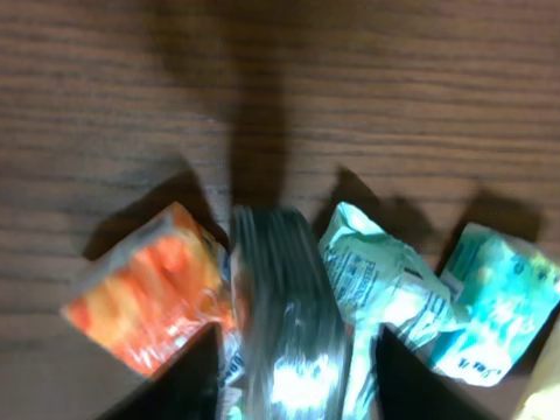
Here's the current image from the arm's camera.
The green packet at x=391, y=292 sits 0.067 m from the gripper's fingertips.
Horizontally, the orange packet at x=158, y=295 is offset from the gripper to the left.
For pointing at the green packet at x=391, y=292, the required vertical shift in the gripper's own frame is down.
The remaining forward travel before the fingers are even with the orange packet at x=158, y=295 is 0.036 m.
